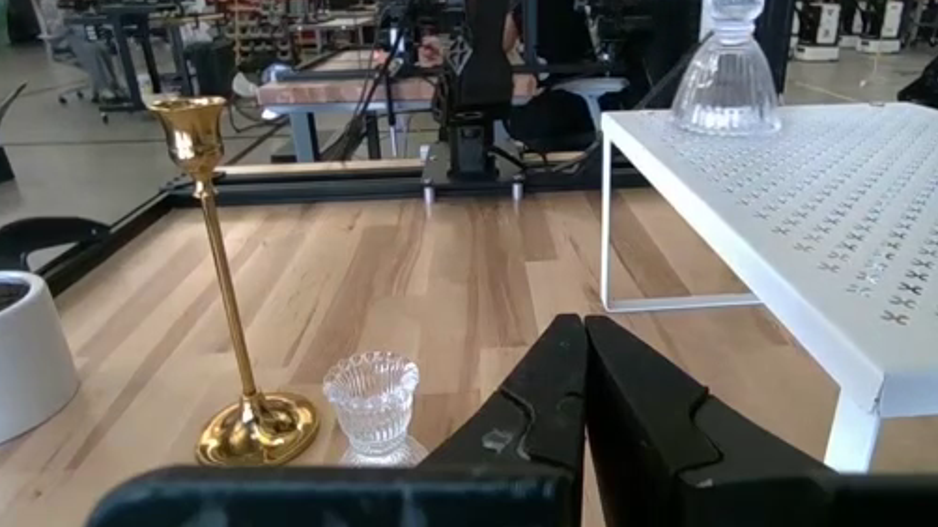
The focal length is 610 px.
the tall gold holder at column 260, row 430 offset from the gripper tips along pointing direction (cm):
19
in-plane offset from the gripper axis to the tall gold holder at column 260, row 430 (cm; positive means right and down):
(-16, 16)
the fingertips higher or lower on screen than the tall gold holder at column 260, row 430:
higher
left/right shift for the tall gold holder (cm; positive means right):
-16
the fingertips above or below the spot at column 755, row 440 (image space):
above
